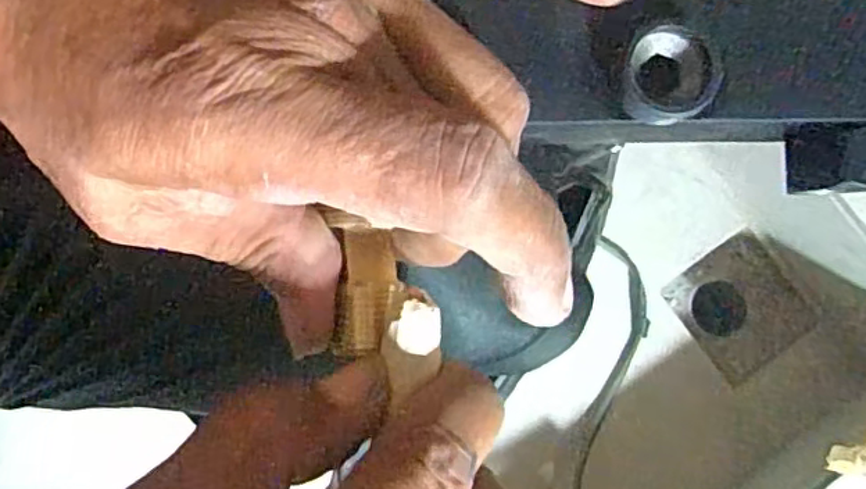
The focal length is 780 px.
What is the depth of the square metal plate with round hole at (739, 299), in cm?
65.8
